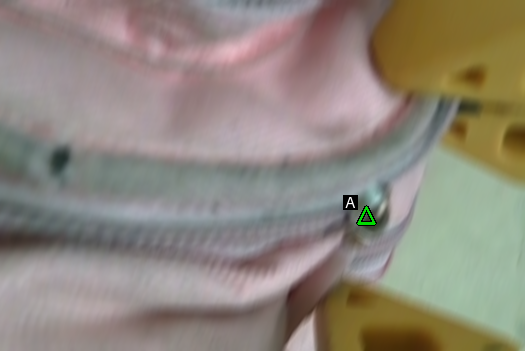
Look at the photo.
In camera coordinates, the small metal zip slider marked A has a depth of 2.8 in.
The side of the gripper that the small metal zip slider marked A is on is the right.
